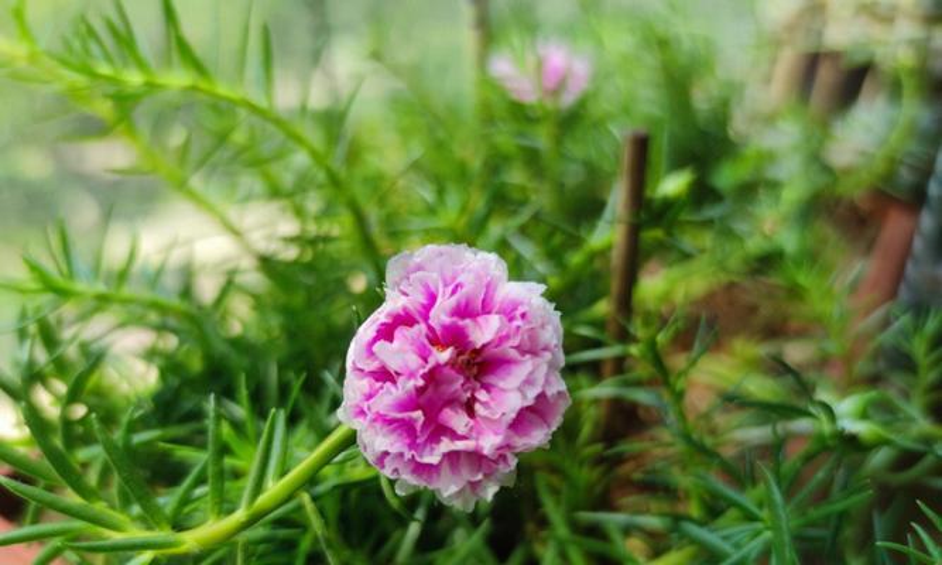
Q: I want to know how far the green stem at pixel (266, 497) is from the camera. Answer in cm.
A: 20.6cm
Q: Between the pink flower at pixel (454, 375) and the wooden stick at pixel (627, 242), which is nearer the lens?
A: The pink flower
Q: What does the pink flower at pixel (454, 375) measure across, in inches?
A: 1.4in
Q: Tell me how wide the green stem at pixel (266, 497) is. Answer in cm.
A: 0.3cm
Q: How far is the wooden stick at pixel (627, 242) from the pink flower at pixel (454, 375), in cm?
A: 7.9cm
